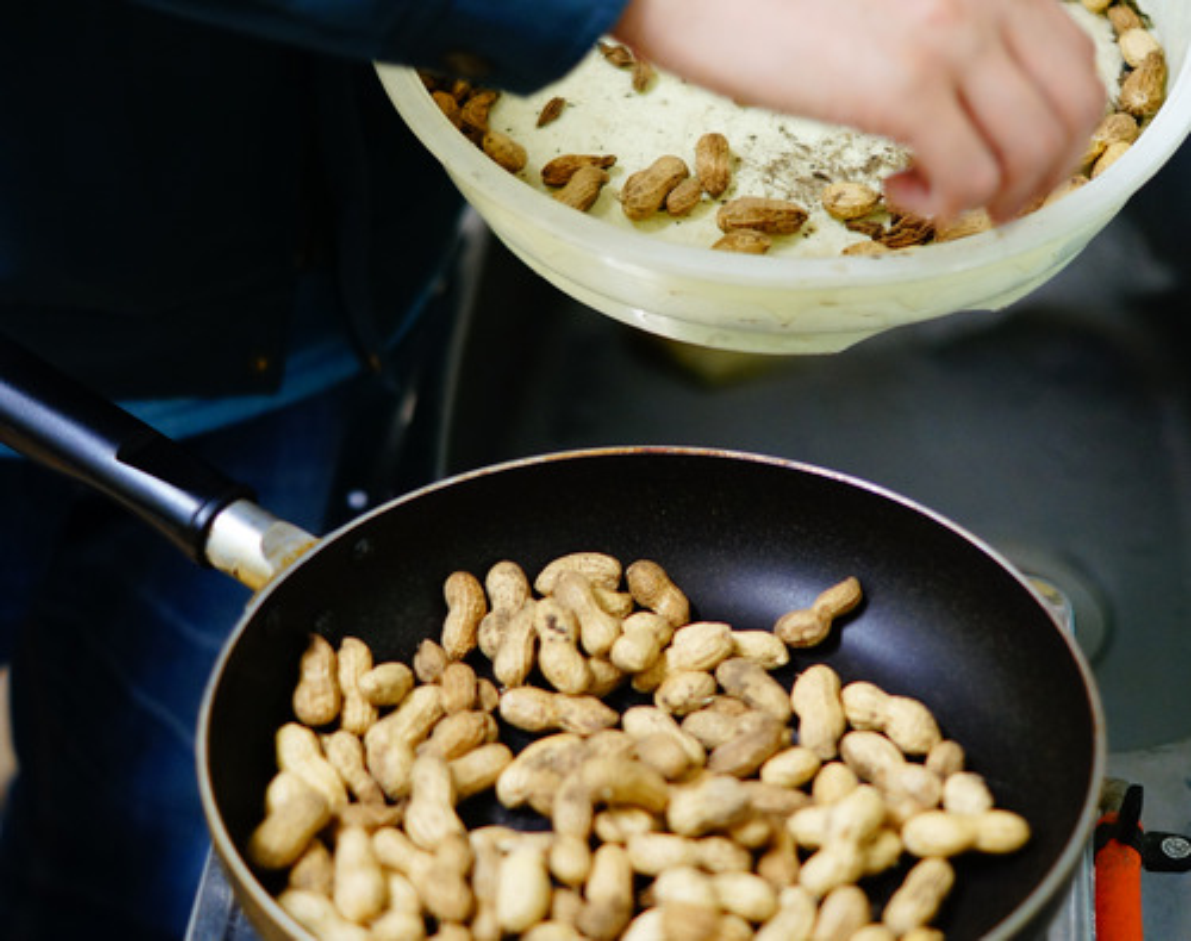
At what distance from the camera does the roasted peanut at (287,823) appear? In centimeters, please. It's 73.5 centimeters away.
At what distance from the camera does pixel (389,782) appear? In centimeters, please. It's 76.6 centimeters away.
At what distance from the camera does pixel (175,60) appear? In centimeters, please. It's 90.4 centimeters away.
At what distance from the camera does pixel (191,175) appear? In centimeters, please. It's 94.8 centimeters away.
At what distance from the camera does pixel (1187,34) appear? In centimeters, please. It's 87.7 centimeters away.
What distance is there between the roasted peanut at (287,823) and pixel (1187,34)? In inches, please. About 18.6 inches.
